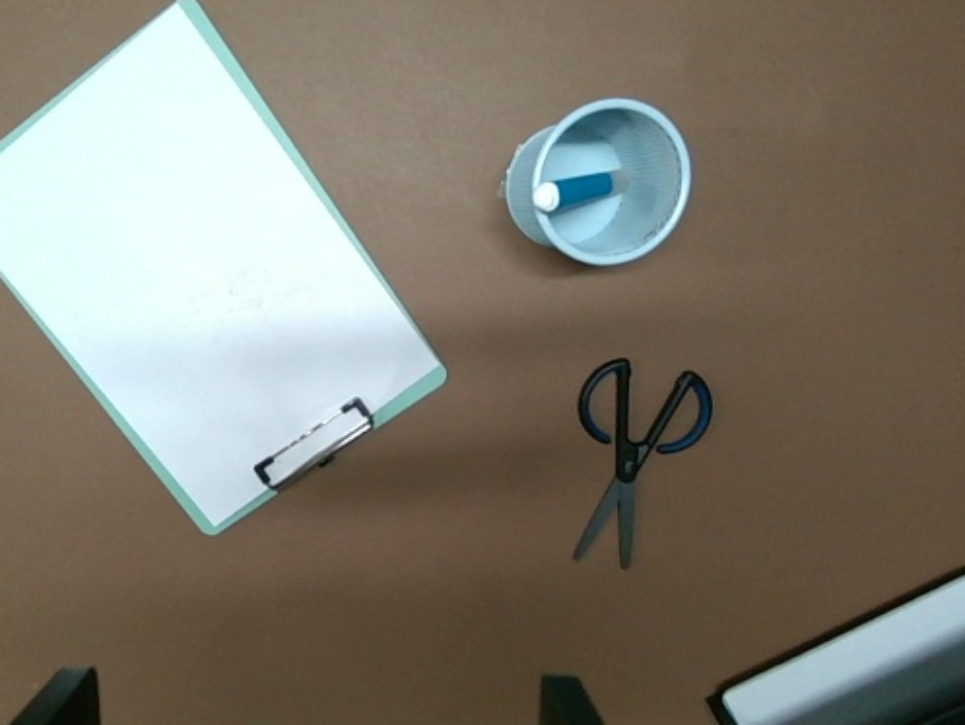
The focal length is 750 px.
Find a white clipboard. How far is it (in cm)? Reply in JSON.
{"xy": [152, 216], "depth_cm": 51.7}
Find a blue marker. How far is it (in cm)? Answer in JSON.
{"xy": [575, 191], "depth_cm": 43.2}
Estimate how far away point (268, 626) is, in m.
0.595
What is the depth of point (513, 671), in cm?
60.5
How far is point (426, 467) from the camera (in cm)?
56.3
